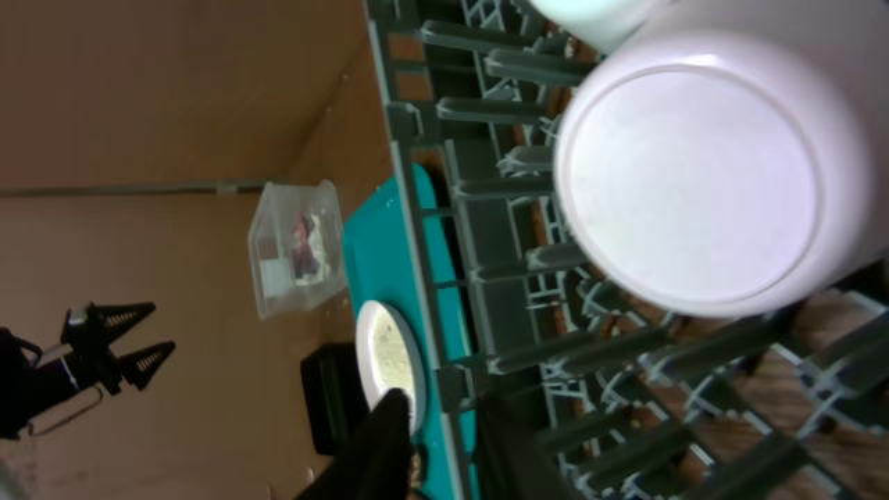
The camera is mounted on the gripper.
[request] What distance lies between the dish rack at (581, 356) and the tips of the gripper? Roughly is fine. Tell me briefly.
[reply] About 14 cm from the dish rack.
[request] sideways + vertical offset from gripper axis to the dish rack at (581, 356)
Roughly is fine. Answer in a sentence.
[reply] Shift 7 cm to the right and 6 cm down.
